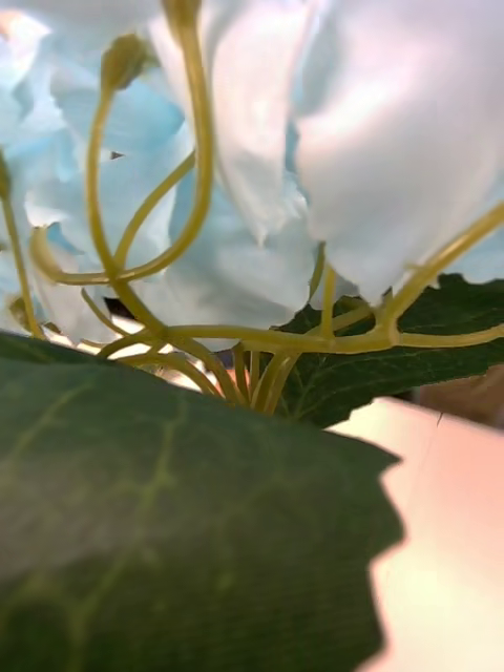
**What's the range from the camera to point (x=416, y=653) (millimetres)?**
Around 339 mm.

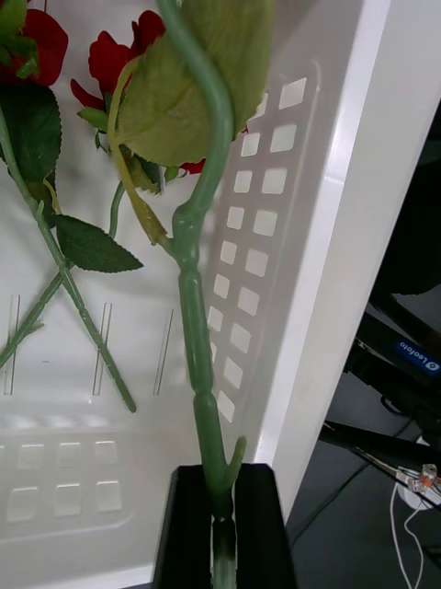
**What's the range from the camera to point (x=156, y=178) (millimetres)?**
Around 221 mm.

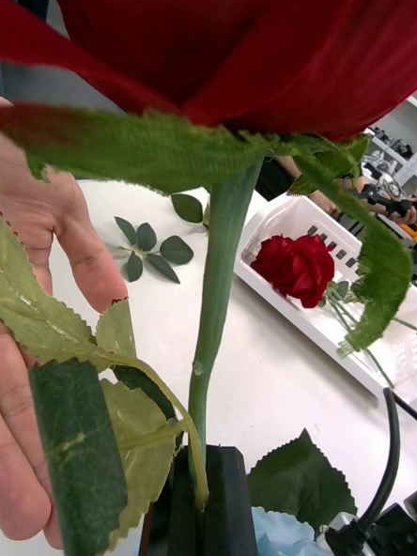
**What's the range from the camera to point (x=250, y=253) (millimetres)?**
Around 647 mm.

